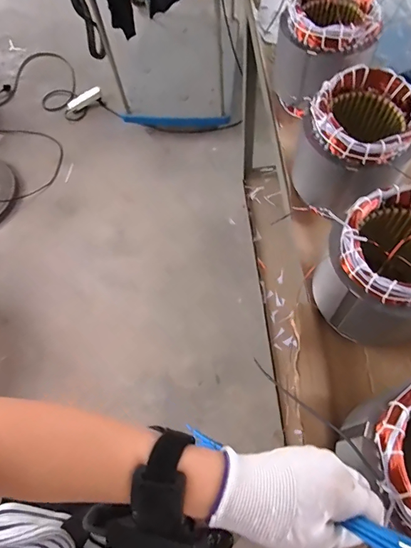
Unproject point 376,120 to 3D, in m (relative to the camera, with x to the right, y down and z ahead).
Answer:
(0.244, -0.217, 0.542)

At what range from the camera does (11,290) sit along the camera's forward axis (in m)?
1.596

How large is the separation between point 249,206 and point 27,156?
113.4 centimetres

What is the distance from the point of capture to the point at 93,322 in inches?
62.45

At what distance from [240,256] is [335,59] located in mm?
1014

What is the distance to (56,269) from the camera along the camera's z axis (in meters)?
1.640

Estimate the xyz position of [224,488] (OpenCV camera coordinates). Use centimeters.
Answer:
(1.3, 14.2, 24.4)

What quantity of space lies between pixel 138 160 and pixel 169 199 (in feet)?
0.904

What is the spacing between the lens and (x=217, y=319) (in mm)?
1492

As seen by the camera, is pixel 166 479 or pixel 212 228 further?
pixel 212 228

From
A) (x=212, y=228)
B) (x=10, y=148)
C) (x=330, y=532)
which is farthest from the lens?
(x=10, y=148)

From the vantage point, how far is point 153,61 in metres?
1.863

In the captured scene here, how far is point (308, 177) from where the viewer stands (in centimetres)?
55.7

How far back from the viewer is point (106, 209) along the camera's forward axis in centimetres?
175.6

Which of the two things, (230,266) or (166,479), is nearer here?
(166,479)

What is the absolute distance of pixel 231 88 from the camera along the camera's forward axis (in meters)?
1.779

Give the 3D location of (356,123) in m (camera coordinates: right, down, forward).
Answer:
(0.221, -0.220, 0.559)

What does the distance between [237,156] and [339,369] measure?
1462 millimetres

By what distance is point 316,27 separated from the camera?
56.6 cm

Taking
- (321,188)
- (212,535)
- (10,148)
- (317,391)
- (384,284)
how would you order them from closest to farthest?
(384,284)
(317,391)
(321,188)
(212,535)
(10,148)

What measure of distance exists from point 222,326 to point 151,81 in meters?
1.227

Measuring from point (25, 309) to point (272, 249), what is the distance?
3.372ft

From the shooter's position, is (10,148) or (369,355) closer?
(369,355)
